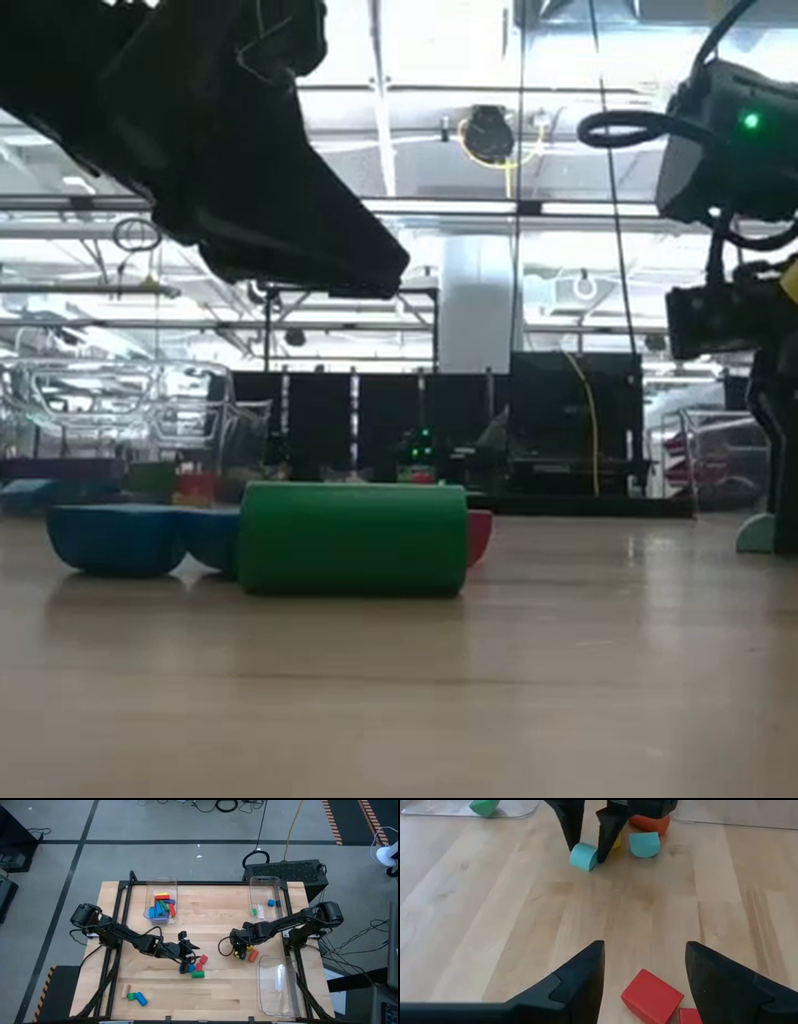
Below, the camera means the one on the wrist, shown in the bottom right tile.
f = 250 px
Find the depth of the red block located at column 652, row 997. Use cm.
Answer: ~19 cm
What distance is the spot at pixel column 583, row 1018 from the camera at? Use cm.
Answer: ~7 cm
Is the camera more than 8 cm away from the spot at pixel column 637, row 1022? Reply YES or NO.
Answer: YES
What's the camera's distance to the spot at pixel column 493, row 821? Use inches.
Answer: ~16 in
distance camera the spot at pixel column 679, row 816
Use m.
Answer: ~0.36 m
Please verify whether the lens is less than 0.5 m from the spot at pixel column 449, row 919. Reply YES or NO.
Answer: YES
